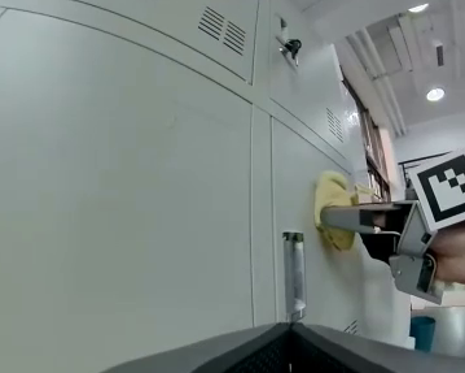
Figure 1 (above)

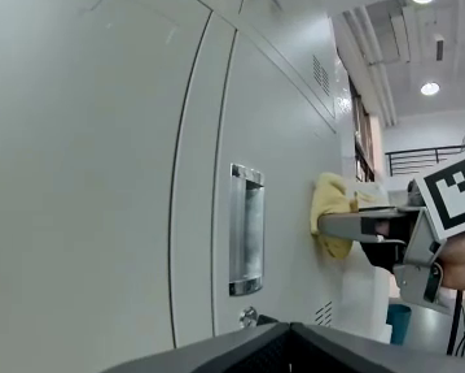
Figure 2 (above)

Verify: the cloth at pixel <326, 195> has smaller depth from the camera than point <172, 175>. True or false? false
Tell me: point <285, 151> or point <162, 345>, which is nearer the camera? point <162, 345>
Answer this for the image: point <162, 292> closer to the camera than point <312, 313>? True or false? true
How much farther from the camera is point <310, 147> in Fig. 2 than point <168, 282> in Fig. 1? 13.9 cm
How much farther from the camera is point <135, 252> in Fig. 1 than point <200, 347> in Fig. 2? 5.6 cm
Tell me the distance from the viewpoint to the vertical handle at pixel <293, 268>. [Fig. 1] 20.5 cm
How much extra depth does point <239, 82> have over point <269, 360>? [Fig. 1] 16.7 cm
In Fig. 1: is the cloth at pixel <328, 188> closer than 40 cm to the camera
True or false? true
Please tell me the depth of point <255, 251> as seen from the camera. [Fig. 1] 18.2 cm
